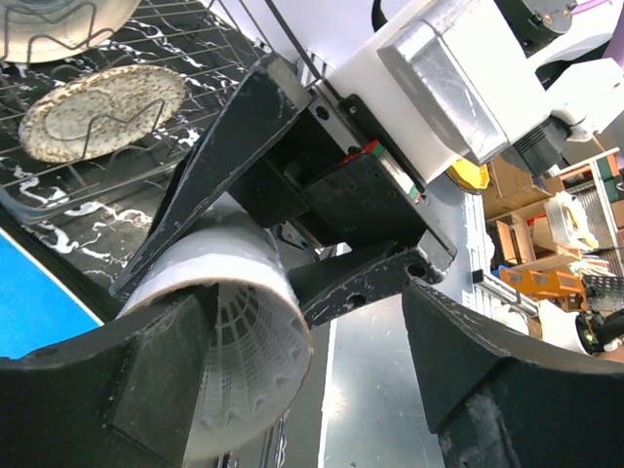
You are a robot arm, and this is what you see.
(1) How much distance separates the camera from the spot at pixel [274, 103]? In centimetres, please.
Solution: 12.8
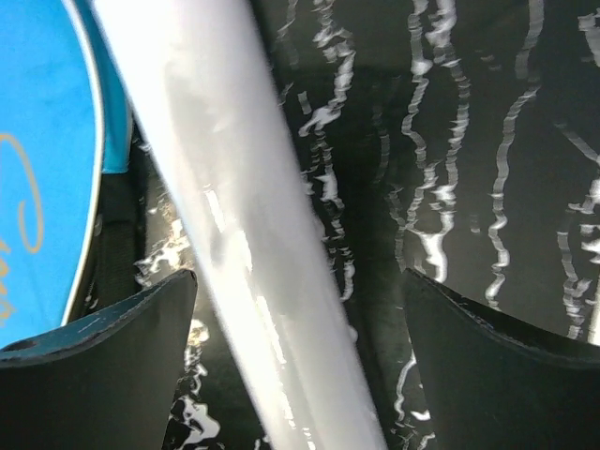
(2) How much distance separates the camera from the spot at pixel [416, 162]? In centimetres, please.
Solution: 20.5
